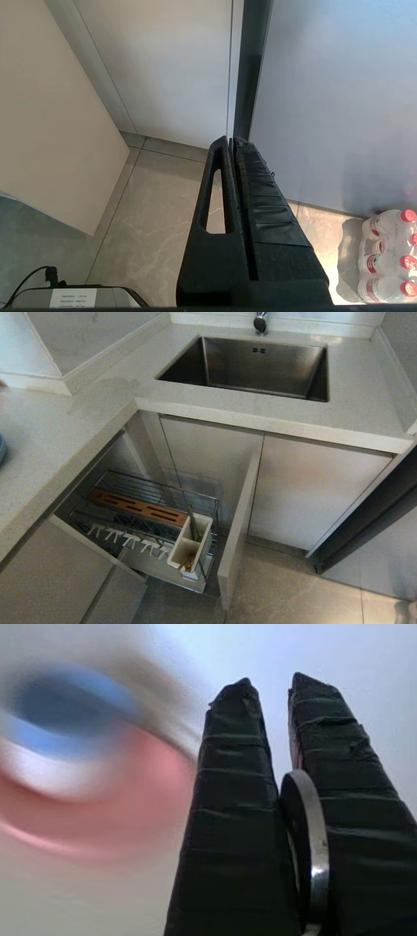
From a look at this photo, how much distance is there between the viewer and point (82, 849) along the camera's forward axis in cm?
51.9

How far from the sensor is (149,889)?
497 millimetres

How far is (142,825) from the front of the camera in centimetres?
54.3

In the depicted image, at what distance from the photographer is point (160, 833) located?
1.767ft

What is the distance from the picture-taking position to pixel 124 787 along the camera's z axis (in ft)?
1.869

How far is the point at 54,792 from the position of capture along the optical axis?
55.3cm

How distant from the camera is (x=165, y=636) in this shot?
0.631m

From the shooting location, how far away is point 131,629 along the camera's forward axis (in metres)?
0.674

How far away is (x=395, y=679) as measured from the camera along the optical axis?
1.407ft
